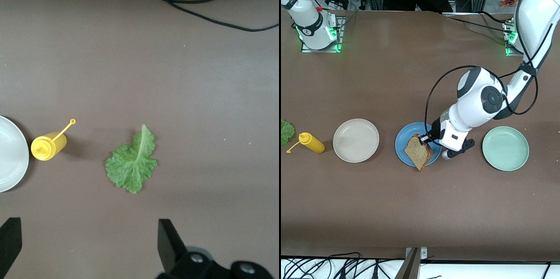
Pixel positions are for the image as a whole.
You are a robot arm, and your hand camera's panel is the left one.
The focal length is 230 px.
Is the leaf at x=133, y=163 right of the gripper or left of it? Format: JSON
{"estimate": "right"}
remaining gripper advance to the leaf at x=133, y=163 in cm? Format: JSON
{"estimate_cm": 40.1}
